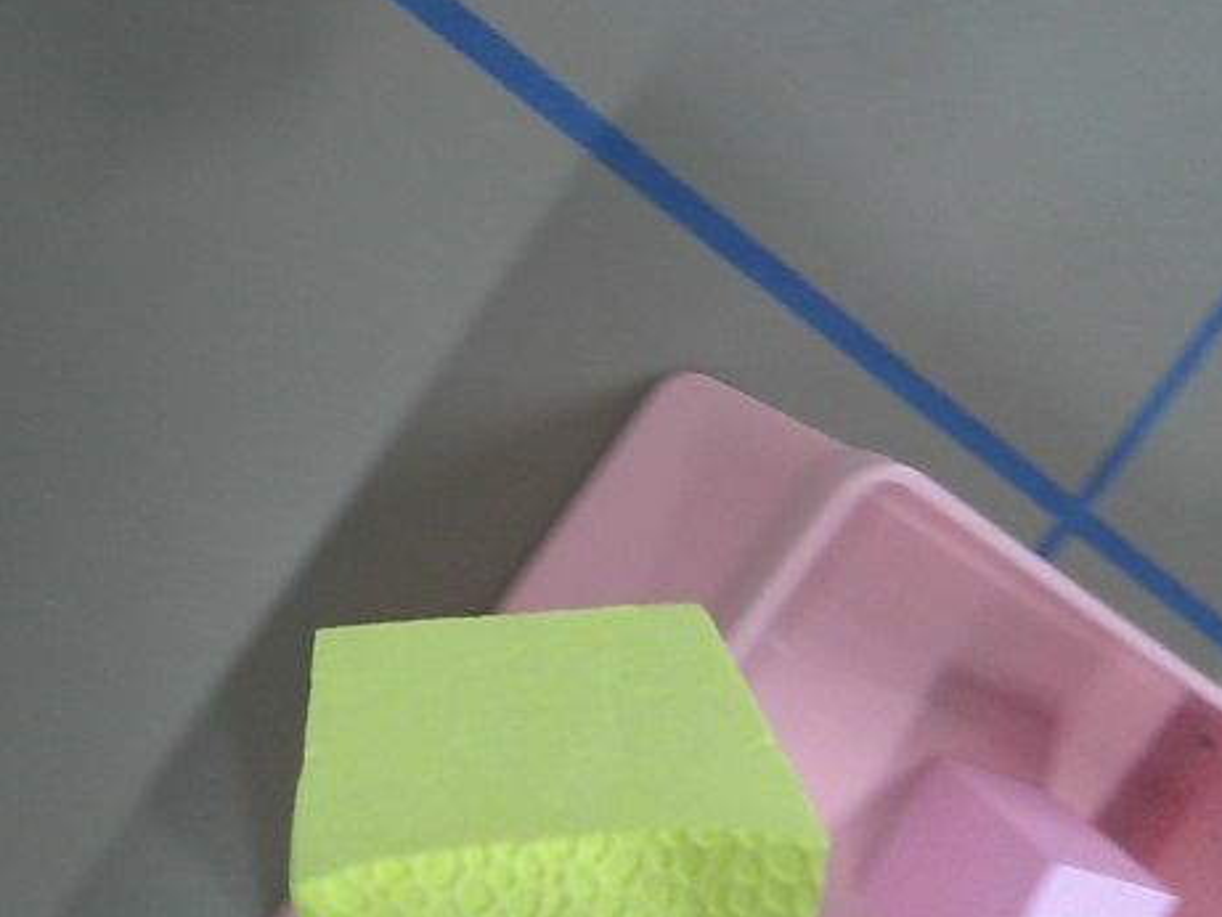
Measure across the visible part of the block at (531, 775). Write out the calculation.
True span ≈ 5.4 cm
Endpoints: (303, 775), (793, 775)
Span in pixels = 793 - 303 = 490 px
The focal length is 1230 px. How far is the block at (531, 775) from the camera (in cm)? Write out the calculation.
Distance from the camera = focal length · true span / span in pixels = 1230 · 5.4 / 490 = 13.6 cm
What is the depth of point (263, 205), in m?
0.318
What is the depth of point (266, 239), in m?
0.320
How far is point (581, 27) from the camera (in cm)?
32.9
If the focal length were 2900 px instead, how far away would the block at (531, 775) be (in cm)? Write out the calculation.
Distance from the camera = focal length · true span / span in pixels = 2900 · 5.4 / 490 = 32.0 cm
